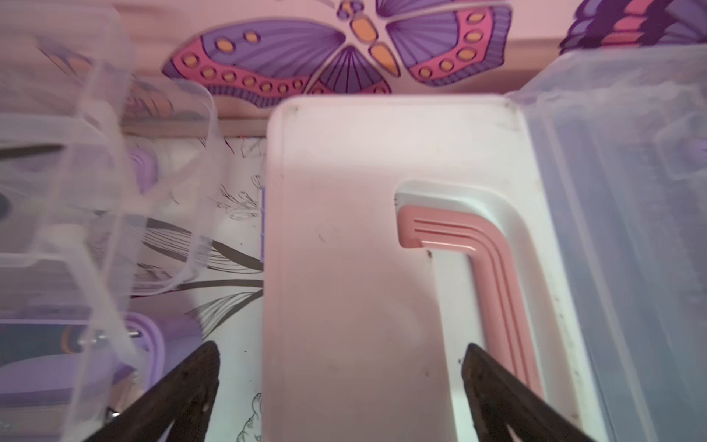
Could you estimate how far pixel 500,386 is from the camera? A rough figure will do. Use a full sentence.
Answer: The distance from the camera to pixel 500,386 is 3 inches.
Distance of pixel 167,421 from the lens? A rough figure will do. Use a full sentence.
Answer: Measured from the camera, pixel 167,421 is 3 inches away.
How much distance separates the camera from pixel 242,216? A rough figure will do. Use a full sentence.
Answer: The camera depth at pixel 242,216 is 9 inches.
